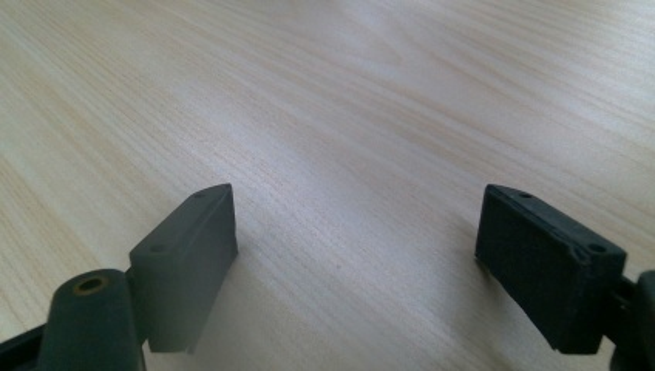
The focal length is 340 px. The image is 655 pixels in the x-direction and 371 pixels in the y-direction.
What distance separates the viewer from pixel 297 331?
9.4 cm

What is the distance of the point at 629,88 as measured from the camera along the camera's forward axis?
138 mm

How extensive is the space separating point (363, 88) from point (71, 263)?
0.120 meters

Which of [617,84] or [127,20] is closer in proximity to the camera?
[617,84]

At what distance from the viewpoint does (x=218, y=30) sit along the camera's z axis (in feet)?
0.515

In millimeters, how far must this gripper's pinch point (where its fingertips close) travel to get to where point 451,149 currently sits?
45

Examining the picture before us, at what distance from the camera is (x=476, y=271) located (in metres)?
0.102

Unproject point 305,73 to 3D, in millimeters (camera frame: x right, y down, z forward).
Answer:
(-9, -48, 143)

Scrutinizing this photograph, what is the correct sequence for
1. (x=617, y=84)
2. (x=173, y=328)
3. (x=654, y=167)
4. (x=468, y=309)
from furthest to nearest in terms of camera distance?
(x=617, y=84)
(x=654, y=167)
(x=468, y=309)
(x=173, y=328)

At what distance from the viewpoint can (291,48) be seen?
150 millimetres

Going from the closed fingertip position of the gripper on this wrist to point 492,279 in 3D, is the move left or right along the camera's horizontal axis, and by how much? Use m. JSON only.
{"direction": "right", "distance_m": 0.041}

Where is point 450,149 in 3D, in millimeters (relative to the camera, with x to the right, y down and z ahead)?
(46, -14, 124)

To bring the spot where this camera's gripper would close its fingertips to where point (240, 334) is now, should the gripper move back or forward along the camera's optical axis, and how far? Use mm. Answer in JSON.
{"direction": "back", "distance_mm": 19}

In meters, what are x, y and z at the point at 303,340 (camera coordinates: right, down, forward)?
(-0.006, 0.043, 0.093)

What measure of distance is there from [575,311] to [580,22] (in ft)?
0.523

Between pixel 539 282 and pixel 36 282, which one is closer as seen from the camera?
pixel 539 282

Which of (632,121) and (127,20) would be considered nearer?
(632,121)

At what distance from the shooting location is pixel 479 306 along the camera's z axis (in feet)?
0.317

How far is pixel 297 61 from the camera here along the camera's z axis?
0.481 ft

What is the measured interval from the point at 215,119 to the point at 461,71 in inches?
4.11

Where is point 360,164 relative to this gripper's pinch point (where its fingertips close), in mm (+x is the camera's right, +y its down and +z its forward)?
(3, -16, 8)

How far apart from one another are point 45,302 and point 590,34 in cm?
23.7

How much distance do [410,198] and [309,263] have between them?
4.0 centimetres

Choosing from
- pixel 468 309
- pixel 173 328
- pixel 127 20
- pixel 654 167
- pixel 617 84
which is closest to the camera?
pixel 173 328

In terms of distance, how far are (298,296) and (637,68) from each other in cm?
17.0

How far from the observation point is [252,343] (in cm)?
9.2

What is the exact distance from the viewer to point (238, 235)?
107 millimetres
